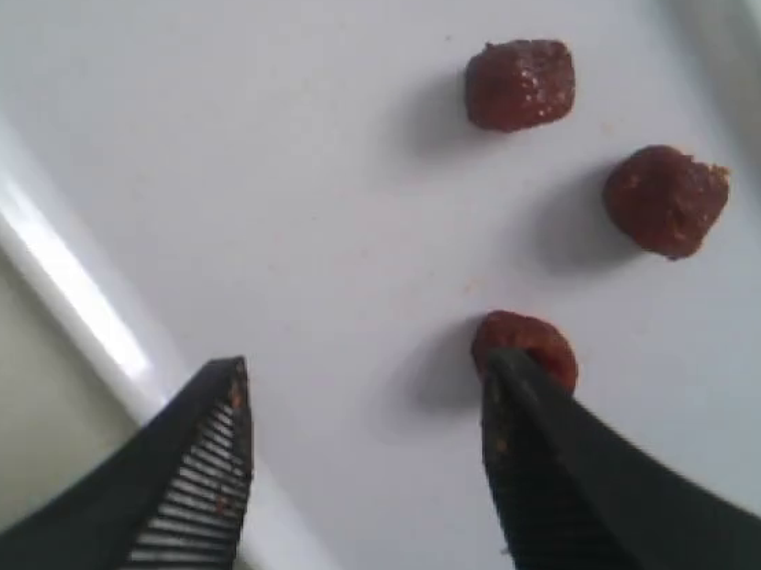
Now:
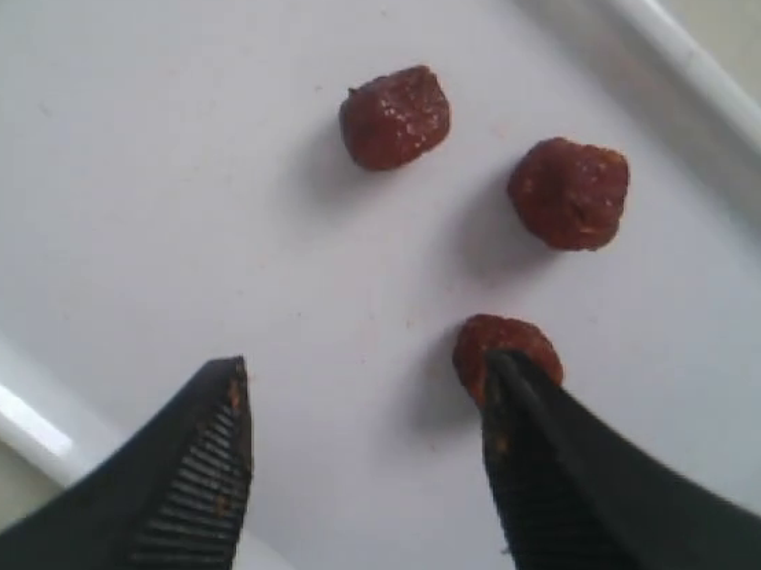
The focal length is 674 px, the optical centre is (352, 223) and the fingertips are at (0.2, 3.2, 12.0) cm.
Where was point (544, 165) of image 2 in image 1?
[654, 166]
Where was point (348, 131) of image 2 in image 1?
[472, 84]
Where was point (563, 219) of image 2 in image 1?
[661, 220]
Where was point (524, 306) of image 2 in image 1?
[580, 299]
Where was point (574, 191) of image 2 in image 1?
[681, 196]
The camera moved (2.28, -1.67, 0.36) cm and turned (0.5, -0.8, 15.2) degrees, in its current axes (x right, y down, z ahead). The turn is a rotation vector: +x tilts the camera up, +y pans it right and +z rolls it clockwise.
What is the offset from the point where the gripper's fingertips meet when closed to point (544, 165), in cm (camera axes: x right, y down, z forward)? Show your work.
Match in image 1: (654, 166)
Lens distortion: small
Without the rotation = (654, 166) rotated by (-0.5, 0.8, -15.2) degrees = (640, 93)
Parallax in x = 640 - 544 = 96 px
Pixels from centre = 640 - 352 = 288 px
Depth = (focal length * move right - pixels from centre * move ahead) / parallax = (674 * 2.28 - 288 * 0.36) / 96 = (1536.72 - 103.68) / 96 = 1433.04 / 96 = 14.9 cm
Right of the camera = (x - centre x) * depth / focal length = (544 - 352) * 14.9 / 674 = 4.2 cm
Down from the camera = (y - centre y) * depth / focal length = (165 - 223) * 14.9 / 674 = -1.3 cm
From the fingertips = (right, down, depth) - fingertips = (4.2, -1.3, 14.9) - (0.2, 3.2, 12.0) = (4.0, -4.5, 2.9) cm
Would the fingertips close on that exact spot? no
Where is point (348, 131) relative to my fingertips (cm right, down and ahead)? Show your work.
Match in image 1: (472, 84)
Lens distortion: small
Without the rotation = (472, 84) rotated by (-0.5, 0.8, -15.2) degrees = (441, 62)
Parallax in x = 441 - 348 = 93 px
Pixels from centre = 441 - 352 = 89 px
Depth = (focal length * move right - pixels from centre * move ahead) / parallax = (674 * 2.28 - 89 * 0.36) / 93 = (1536.72 - 32.04) / 93 = 1504.68 / 93 = 16.2 cm
Right of the camera = (x - centre x) * depth / focal length = (348 - 352) * 16.2 / 674 = -0.1 cm
Down from the camera = (y - centre y) * depth / focal length = (131 - 223) * 16.2 / 674 = -2.2 cm
From the fingertips = (right, down, depth) - fingertips = (-0.1, -2.2, 16.2) - (0.2, 3.2, 12.0) = (-0.3, -5.4, 4.2) cm
Would the fingertips close on that exact spot? no
